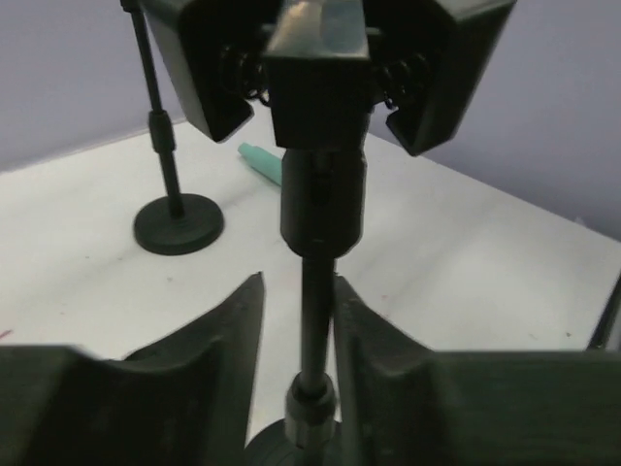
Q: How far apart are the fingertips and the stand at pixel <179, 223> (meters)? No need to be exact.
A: 0.35 metres.
